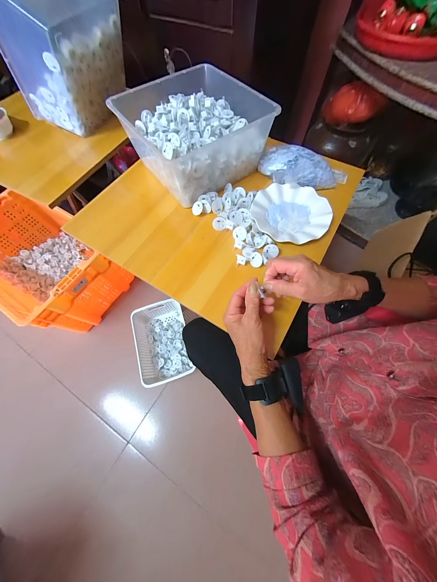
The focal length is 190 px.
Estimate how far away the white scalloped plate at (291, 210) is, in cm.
46.7
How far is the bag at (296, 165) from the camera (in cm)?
51.2
